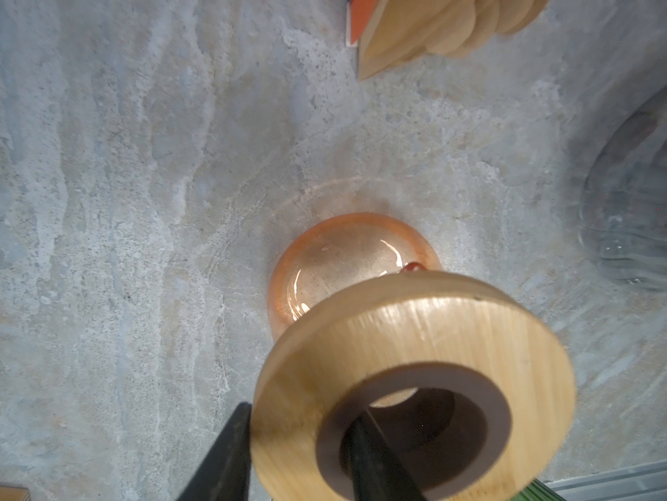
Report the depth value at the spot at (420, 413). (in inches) 4.3 in
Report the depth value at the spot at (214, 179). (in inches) 5.8 in
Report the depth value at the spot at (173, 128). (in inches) 5.4 in
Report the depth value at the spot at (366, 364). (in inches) 2.9 in
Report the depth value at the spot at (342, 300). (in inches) 3.0 in
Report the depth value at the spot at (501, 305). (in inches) 2.9 in
